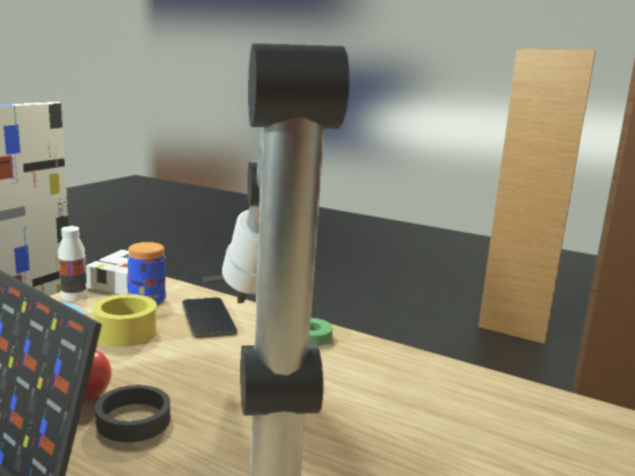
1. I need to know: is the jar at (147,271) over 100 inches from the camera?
nope
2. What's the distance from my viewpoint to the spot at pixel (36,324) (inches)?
around 24.5 inches
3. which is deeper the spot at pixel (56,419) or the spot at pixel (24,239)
the spot at pixel (24,239)
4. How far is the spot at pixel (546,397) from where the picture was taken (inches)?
around 35.2 inches
